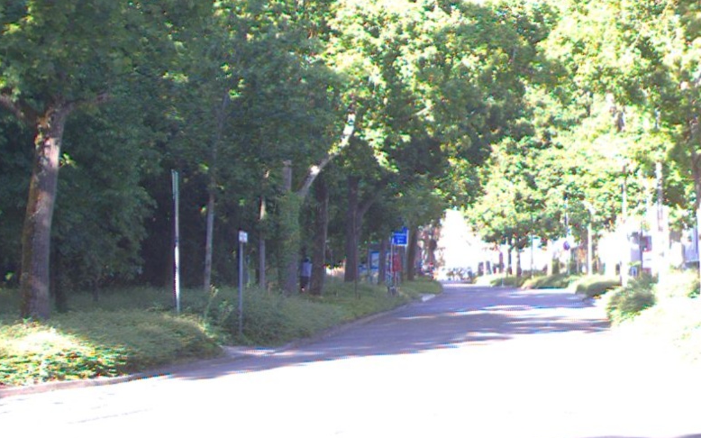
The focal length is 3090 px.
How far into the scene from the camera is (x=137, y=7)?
162 ft

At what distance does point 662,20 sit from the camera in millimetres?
56445

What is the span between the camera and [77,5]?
151ft

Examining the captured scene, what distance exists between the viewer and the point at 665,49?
64096 millimetres
